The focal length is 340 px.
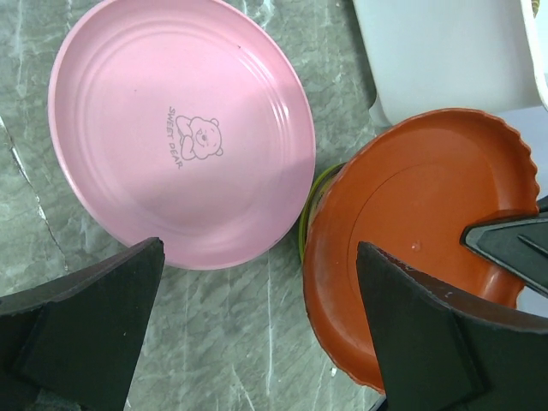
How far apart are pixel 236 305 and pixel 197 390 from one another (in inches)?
2.72

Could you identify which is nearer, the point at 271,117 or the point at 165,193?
the point at 165,193

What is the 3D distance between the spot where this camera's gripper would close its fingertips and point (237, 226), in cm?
12.5

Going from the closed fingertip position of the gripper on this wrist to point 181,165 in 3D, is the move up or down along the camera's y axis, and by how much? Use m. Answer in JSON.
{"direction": "up", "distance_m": 0.049}

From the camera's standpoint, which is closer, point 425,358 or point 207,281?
point 425,358

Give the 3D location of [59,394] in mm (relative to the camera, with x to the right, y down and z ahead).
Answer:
(-51, 45, 79)

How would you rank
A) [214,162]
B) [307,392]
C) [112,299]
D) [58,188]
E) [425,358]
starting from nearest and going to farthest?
[425,358]
[112,299]
[58,188]
[214,162]
[307,392]

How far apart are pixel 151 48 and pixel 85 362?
22.0 cm

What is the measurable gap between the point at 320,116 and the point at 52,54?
0.232 metres

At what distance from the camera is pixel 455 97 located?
0.302 meters

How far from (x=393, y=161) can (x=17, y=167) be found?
8.59 inches

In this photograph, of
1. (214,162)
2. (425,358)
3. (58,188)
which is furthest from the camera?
(214,162)

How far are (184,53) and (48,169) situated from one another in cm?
12.7

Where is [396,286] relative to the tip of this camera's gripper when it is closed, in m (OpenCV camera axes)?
(0.043, 0.006, -0.049)

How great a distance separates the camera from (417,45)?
0.312m

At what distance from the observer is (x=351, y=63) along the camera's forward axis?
37.7 centimetres

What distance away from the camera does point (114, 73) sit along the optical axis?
223 millimetres

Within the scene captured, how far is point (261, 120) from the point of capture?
29.1 cm

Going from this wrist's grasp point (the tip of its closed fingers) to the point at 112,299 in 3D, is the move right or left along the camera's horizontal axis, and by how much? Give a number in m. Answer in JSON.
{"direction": "left", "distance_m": 0.044}

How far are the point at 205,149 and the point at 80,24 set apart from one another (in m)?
0.109

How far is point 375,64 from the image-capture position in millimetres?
356

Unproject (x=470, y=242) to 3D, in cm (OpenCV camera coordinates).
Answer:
(13.3, 2.3, 22.3)

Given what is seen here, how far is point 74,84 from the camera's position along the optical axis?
0.666ft

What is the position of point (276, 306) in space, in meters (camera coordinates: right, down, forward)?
(0.003, 0.089, 0.300)

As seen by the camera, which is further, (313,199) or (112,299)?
(313,199)

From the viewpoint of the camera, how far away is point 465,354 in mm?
64

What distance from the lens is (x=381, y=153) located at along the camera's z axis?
184 mm
